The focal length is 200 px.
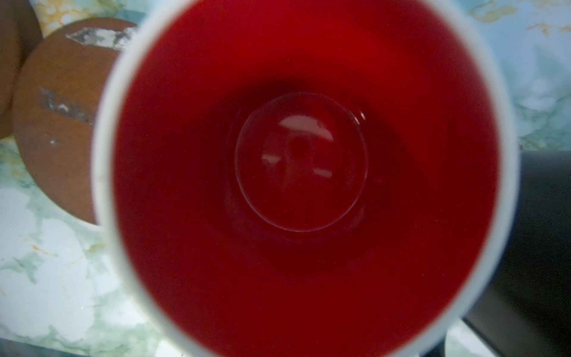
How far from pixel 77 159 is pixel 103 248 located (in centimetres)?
5.7

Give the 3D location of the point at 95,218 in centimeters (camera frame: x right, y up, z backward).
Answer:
(-12.3, -2.5, -11.9)

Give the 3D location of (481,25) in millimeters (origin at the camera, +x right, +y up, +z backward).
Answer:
(109, 85, -121)

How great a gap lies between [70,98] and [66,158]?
0.031m

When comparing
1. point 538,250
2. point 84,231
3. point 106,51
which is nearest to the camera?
point 538,250

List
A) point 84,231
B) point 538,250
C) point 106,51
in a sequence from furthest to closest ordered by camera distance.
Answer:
point 84,231, point 106,51, point 538,250

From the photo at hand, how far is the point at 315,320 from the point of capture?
0.067m

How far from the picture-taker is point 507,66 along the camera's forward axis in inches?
4.90

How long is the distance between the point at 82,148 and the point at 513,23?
0.265 meters

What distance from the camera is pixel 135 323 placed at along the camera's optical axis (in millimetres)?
137

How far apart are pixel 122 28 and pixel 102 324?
0.176m

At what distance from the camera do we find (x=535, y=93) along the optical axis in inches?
4.98

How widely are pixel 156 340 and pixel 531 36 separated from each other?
0.308 metres

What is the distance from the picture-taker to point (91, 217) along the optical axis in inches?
4.65

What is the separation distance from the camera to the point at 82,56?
10.7cm

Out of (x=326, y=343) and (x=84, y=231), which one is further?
(x=84, y=231)

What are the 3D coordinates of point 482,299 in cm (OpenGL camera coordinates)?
(6.5, -4.3, -7.2)

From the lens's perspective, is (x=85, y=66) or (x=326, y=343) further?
(x=85, y=66)

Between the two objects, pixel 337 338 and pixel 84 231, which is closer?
pixel 337 338

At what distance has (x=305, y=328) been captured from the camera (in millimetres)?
64

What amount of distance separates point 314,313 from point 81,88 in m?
0.159

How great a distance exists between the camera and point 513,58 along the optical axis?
0.407 ft

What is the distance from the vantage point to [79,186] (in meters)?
0.115
